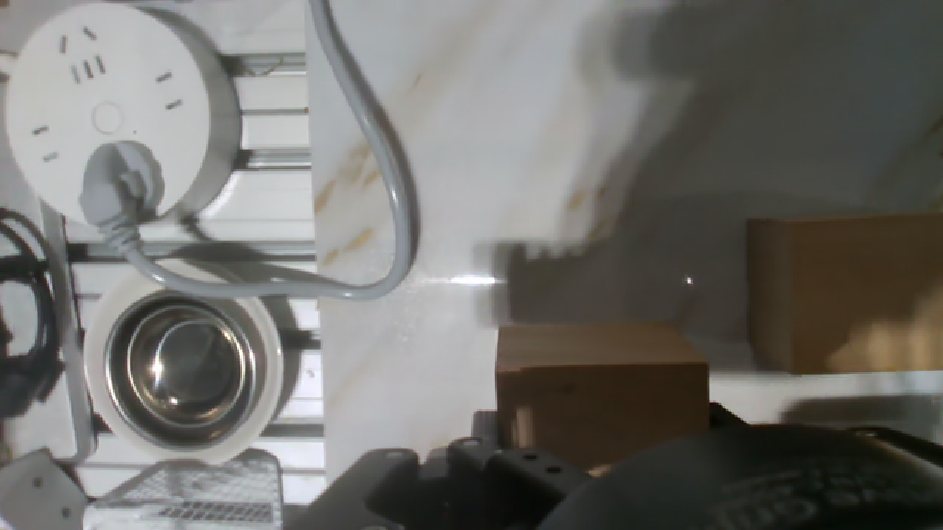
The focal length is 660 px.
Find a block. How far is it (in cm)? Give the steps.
Location: (600, 383)
Endpoints: (497, 397), (707, 397)
Apparent size = 707 - 497 = 210 px
Physical size ~ 5.0 cm
Depth = focal length * physical size / apparent size = 660 * 5.0 / 210 = 15.7 cm
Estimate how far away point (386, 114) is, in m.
0.319
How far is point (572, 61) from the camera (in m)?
0.307
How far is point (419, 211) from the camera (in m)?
0.322
